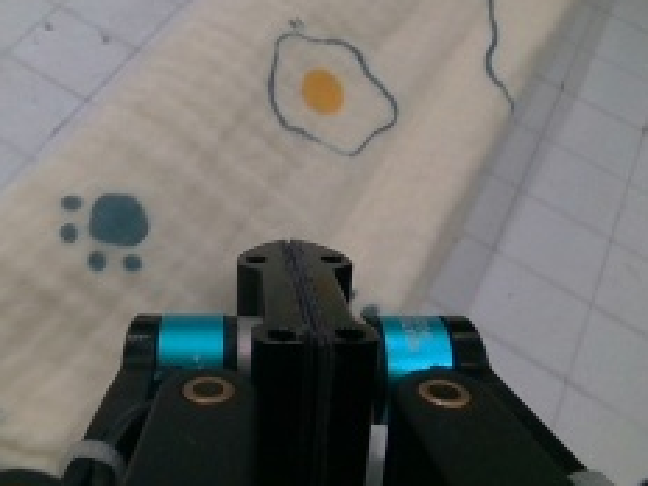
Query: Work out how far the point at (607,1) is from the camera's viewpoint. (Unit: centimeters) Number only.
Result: 20.1
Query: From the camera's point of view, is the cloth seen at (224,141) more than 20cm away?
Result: no
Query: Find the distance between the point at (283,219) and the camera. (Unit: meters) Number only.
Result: 0.120
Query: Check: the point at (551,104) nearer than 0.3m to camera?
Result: yes
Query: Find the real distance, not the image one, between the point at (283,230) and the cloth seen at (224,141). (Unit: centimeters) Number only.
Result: 2.7
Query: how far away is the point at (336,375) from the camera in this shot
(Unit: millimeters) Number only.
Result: 76
